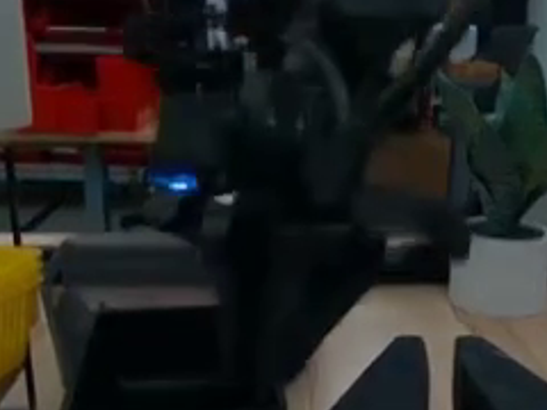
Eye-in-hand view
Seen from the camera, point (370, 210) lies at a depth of 34.0 centimetres.
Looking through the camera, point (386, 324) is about 65.3 centimetres away.
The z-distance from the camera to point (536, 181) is 64.1 centimetres.
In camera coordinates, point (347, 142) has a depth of 32.0 centimetres.
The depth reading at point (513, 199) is 66.3 centimetres.
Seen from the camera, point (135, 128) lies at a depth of 227.6 centimetres.
